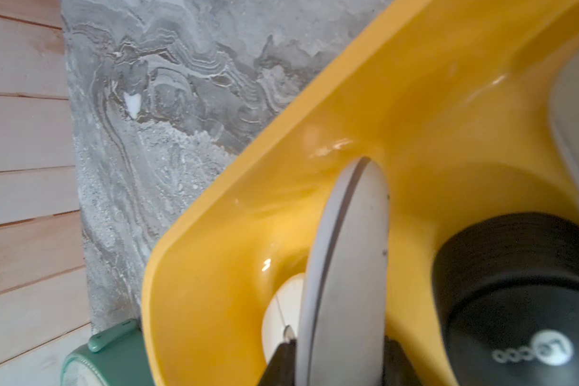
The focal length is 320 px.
Q1. Please report the left/right offset of the black mouse at (562, 373) from the gripper. Use centimeters. No need to be exact. Digits only. Count left as positive.
A1. -6

